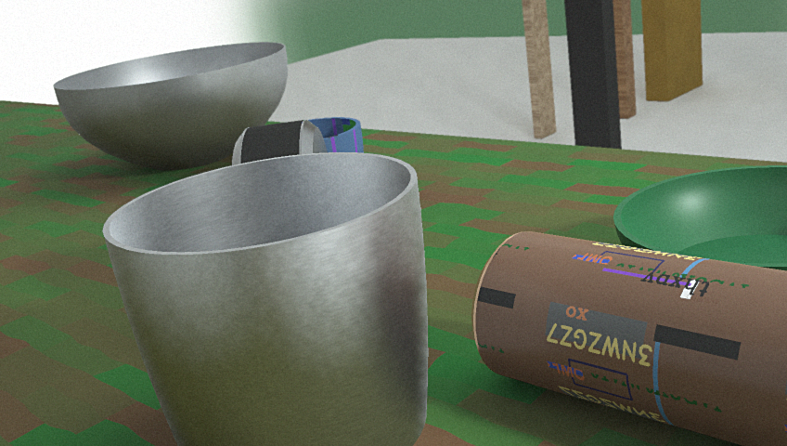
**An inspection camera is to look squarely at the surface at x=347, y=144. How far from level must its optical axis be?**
About 1 degree.

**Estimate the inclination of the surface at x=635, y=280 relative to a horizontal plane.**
About 26 degrees.

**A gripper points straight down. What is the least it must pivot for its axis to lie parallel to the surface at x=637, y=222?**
About 25 degrees.

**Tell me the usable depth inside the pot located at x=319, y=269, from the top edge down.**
About 8.2 cm.

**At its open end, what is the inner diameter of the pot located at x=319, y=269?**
About 9.7 cm.

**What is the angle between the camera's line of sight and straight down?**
About 71 degrees.

